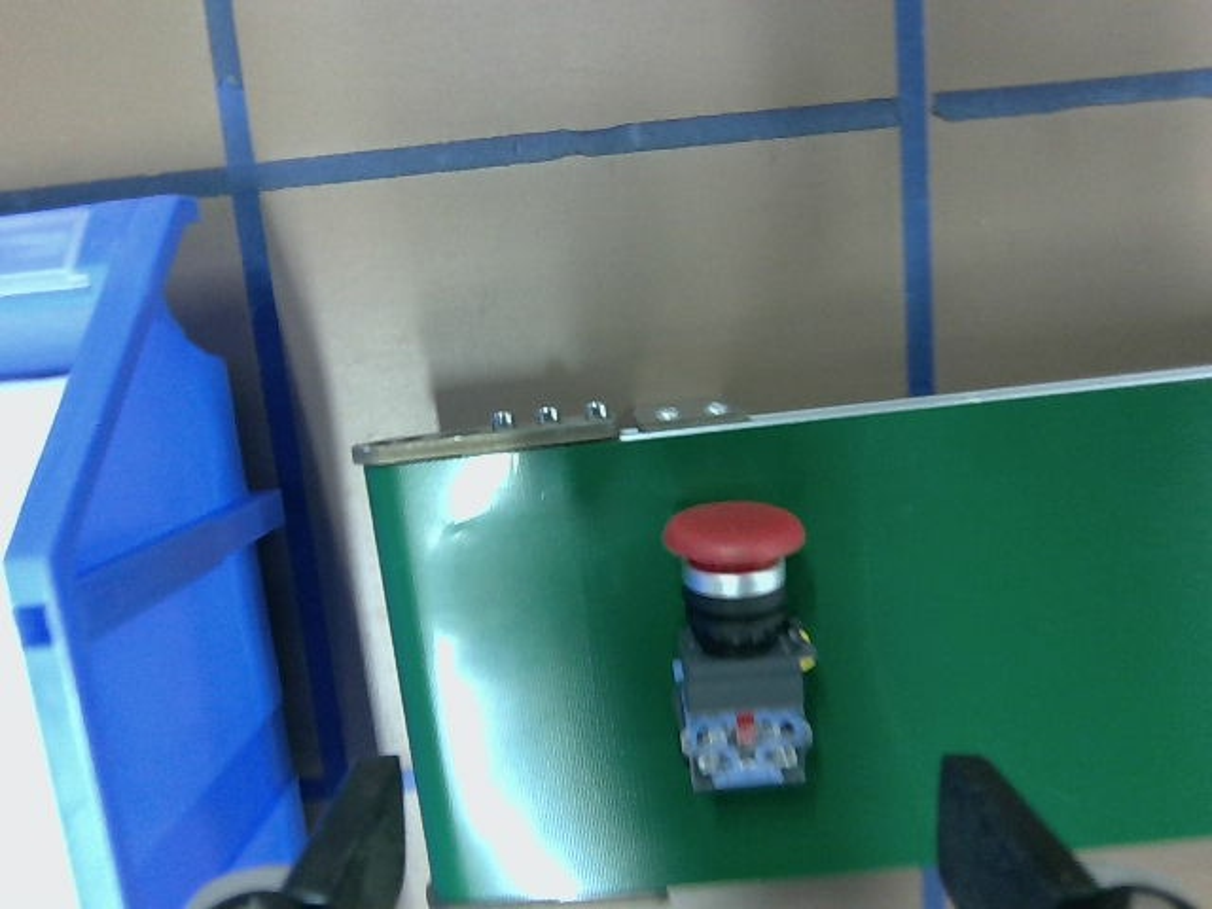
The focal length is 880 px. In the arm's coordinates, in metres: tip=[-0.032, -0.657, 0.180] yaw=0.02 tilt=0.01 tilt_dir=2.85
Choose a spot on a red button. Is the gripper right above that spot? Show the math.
Red button: at (730, 538)
Going straight down, the gripper lands at: (657, 605)
Gap right in the image ≈ 0.021 m
Gap up in the image ≈ 0.024 m
Image right, in the arm's axes = (cos(yaw), sin(yaw)) = (cos(0.02), sin(0.02)) = (1.000, 0.020)
Image up, in the arm's axes = (-sin(yaw), cos(yaw)) = (-0.020, 1.000)
Move = gap right × image right + gap up × image up = 0.021 × (1.000, 0.020) + 0.024 × (-0.020, 1.000) = (0.021, 0.024) m
New position = tip + move = (-0.032, -0.657) + (0.021, 0.024) = (-0.011, -0.633) m
Length of the move = √(0.021² + 0.024²) = 0.032 m
Lined up (within 0.02 m)? 0.032 ≥ 0.02, so no
